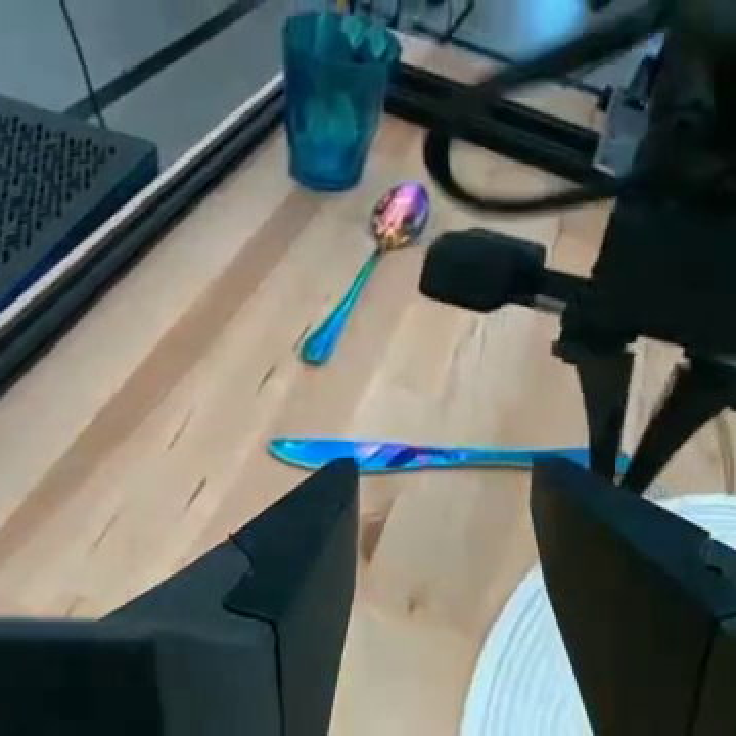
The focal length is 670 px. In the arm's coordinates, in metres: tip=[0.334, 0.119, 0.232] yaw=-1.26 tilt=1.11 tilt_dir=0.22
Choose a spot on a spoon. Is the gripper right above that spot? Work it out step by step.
Spoon: pixel (397, 223)
Spot straight below the gripper: below the image
Offset right in the image ≈ 0.030 m
Offset up in the image ≈ 0.374 m
Image right, in the arm's axes = (cos(yaw), sin(yaw)) = (cos(-1.26), sin(-1.26)) = (0.306, -0.952)
Image up, in the arm's axes = (-sin(yaw), cos(yaw)) = (0.952, 0.306)
Move = offset right × image right + offset up × image up = 0.030 × (0.306, -0.952) + 0.374 × (0.952, 0.306) = (0.365, 0.086) m
Goal = tip + move = (0.334, 0.119) + (0.365, 0.086) = (0.699, 0.205) m
Length of the move = √(0.365² + 0.086²) = 0.375 m
Lined up (within 0.02 m)? 0.375 ≥ 0.02, so no
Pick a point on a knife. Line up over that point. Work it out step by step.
Knife: pixel (383, 456)
Spot straight below the gripper: below the image
Offset right in the image ≈ 0.026 m
Offset up in the image ≈ 0.173 m
Image right, in the arm's axes = (cos(yaw), sin(yaw)) = (cos(-1.26), sin(-1.26)) = (0.306, -0.952)
Image up, in the arm's axes = (-sin(yaw), cos(yaw)) = (0.952, 0.306)
Move = offset right × image right + offset up × image up = 0.026 × (0.306, -0.952) + 0.173 × (0.952, 0.306) = (0.173, 0.028) m
Goal = tip + move = (0.334, 0.119) + (0.173, 0.028) = (0.507, 0.147) m
Length of the move = √(0.173² + 0.028²) = 0.175 m
Lined up before the move (within 0.02 m)? 0.175 ≥ 0.02, so no
